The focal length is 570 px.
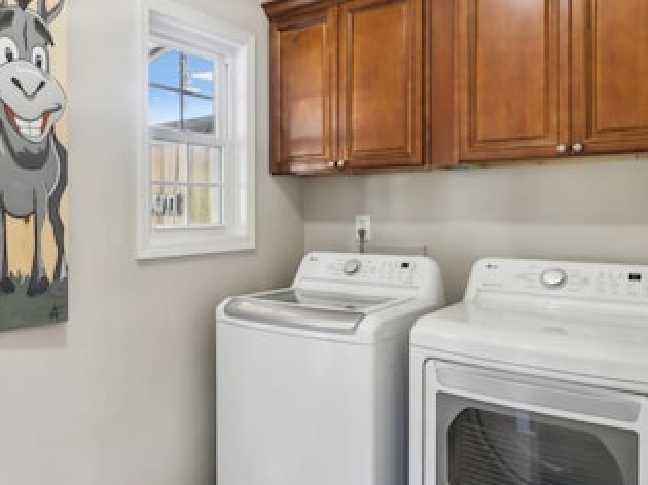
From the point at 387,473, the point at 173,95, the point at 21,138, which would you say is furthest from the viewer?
the point at 173,95

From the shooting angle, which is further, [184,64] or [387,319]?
[184,64]

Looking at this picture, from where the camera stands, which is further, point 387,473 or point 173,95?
point 173,95

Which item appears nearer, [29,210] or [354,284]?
[29,210]

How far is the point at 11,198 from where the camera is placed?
1583 millimetres

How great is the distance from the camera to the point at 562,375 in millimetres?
1718

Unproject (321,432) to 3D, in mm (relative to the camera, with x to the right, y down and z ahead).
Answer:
(-21, 645, 1973)

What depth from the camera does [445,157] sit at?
236cm

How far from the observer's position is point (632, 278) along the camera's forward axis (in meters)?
2.14

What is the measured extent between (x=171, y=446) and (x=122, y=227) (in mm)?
929

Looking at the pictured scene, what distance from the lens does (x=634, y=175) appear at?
236 centimetres

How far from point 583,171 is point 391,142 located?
2.46 feet

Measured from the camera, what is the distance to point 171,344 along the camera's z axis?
7.30 ft

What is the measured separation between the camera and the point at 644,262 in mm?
2327

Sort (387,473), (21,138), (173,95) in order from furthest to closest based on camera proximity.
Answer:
(173,95) → (387,473) → (21,138)

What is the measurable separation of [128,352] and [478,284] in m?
1.39

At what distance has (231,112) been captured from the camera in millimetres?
2656

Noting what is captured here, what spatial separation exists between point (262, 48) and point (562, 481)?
211 cm

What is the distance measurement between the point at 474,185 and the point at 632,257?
0.65m

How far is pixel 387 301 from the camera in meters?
2.33

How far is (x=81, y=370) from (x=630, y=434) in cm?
164

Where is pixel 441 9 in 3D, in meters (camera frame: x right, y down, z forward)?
(0.45, -0.93, 2.32)

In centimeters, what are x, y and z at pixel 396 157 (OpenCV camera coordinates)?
(29, -36, 245)
